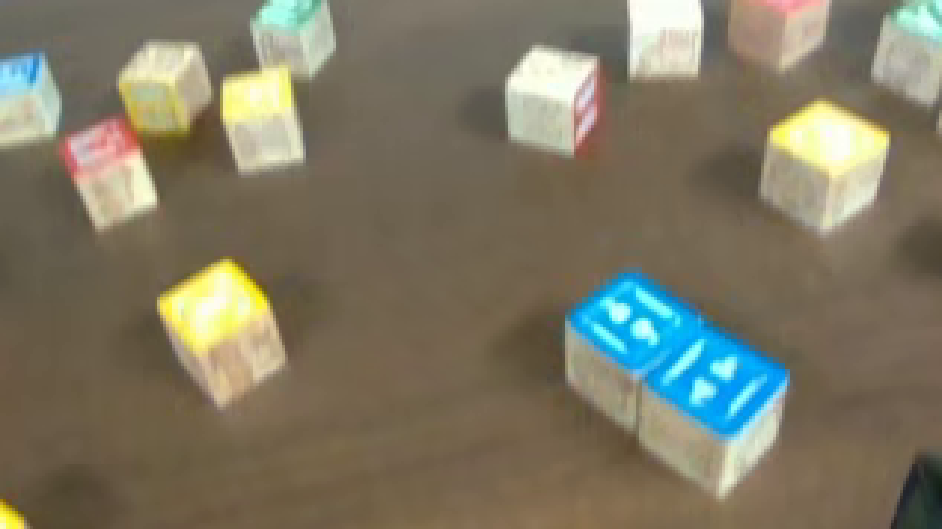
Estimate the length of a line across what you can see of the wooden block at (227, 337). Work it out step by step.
True span ≈ 4.3 cm
Opposite edges: (191, 280), (257, 383)
Span in the image = √((257 − 191)² + (383 − 280)²) = 122 px
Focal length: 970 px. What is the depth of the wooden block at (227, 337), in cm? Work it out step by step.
Distance = focal length × true span / span in the image = 970 × 4.3 / 122 = 34.2 cm
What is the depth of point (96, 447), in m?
0.331
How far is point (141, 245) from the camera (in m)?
0.407
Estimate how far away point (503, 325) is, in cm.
34.4
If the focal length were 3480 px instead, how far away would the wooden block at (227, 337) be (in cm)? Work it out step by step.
Distance = focal length × true span / span in the image = 3480 × 4.3 / 122 = 122.7 cm
